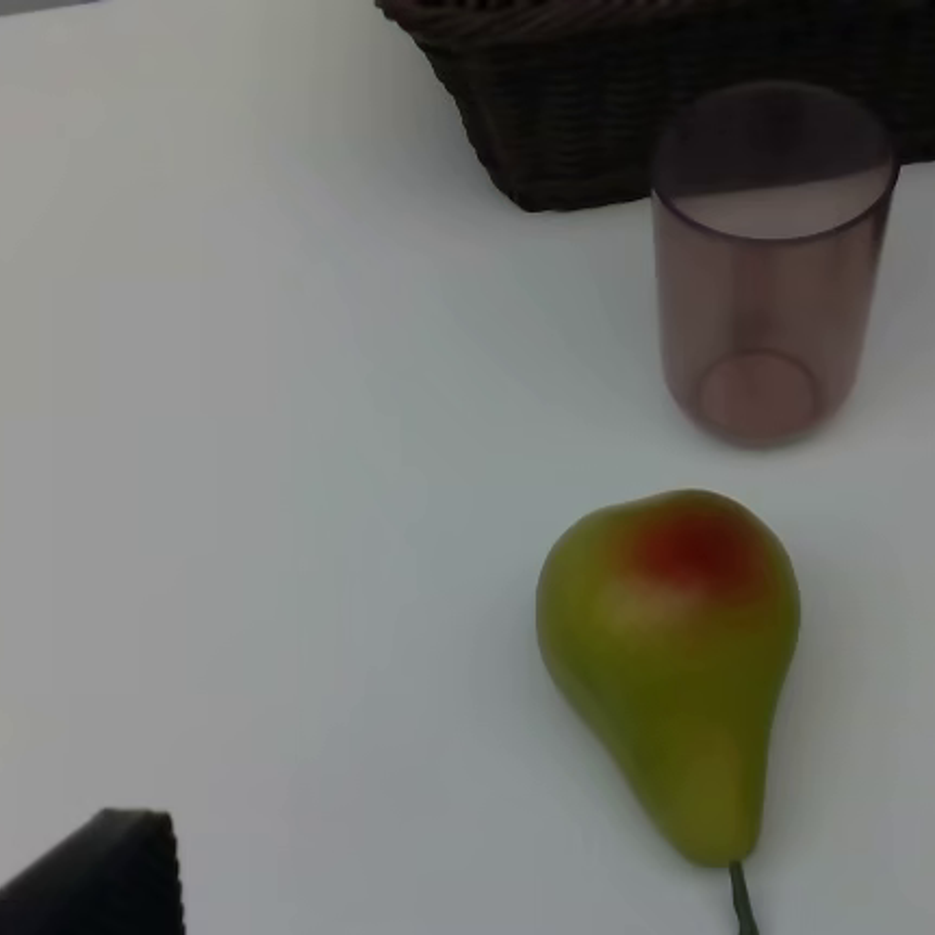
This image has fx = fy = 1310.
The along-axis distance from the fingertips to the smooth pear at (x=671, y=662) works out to 19.1 cm.
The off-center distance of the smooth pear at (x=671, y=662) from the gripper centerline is 2.4 cm right.
